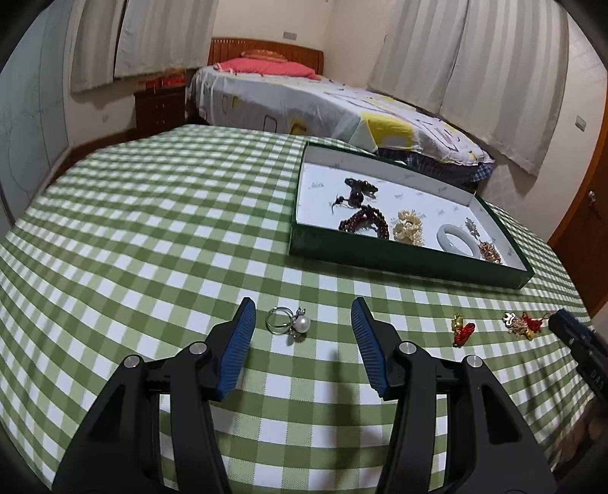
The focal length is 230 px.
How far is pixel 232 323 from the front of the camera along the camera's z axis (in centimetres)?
8.9

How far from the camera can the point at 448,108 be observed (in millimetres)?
1329

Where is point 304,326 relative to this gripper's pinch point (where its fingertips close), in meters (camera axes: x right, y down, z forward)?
(0.000, 0.016, 0.010)

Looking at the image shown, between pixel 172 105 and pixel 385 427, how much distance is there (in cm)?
221.7

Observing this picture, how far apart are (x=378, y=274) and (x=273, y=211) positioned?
0.123m

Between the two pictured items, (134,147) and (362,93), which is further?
(362,93)

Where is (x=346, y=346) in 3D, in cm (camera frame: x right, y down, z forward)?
(2.9, 6.9, 14.6)

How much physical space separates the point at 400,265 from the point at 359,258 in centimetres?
4.1

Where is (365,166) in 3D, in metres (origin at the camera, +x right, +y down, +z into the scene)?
(0.097, -0.125, 0.348)

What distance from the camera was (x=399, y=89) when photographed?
157.8cm

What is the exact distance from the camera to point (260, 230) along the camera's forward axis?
217 millimetres

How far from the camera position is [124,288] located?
0.457ft

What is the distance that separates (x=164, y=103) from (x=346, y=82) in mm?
1887

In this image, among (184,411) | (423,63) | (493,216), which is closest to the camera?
(184,411)

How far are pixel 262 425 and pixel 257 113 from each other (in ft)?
3.233

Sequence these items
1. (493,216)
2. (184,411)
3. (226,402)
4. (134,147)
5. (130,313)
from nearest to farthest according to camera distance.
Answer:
(184,411) < (226,402) < (130,313) < (493,216) < (134,147)

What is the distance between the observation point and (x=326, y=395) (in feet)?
0.391

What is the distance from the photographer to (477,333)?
16.6cm

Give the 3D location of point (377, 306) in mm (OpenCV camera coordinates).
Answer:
(58, 49, 176)

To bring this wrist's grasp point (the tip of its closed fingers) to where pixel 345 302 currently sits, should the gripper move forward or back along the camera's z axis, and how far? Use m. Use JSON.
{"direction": "forward", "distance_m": 0.043}

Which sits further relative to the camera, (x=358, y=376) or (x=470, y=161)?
(x=470, y=161)

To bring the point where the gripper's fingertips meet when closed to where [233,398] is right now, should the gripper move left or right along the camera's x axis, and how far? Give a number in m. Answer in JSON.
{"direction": "left", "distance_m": 0.040}

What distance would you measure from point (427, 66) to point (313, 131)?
1.596 m

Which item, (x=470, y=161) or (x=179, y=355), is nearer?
(x=179, y=355)

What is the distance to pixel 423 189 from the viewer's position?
1.189 ft

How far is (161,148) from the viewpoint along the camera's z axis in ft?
1.076

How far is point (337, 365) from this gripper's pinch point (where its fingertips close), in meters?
0.048
